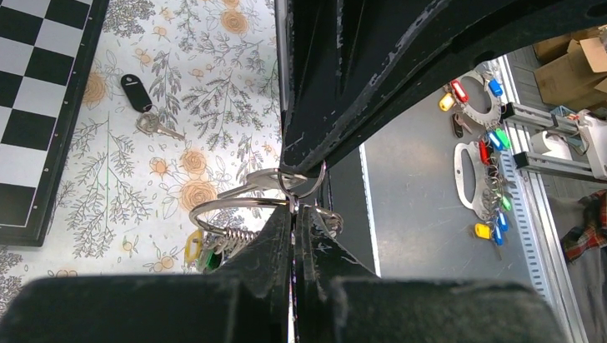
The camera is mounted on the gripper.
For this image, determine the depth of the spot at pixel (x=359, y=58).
Around 12 cm
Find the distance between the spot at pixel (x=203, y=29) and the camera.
Around 48 cm
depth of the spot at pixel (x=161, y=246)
Around 37 cm
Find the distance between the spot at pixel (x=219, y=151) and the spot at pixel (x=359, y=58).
Around 34 cm
